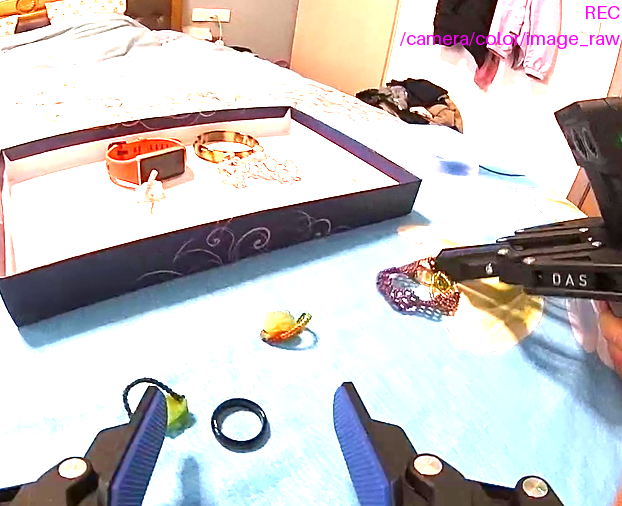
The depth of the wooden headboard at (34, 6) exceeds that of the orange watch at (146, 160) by 105.4cm.
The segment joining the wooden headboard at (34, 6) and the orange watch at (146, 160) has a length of 208.7cm.
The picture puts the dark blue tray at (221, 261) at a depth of 21.1cm.
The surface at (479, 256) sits 22.5cm from the camera.
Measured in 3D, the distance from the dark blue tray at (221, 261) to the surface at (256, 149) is 15.3cm.
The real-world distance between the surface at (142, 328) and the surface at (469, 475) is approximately 16.6cm.
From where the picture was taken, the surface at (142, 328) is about 16.5cm away.
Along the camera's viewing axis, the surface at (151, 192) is 25.3cm out.
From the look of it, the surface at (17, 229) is 20.1cm from the camera.
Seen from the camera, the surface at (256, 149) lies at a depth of 32.9cm.
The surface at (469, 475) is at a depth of 13.8cm.
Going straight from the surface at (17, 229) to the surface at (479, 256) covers 30.1cm.
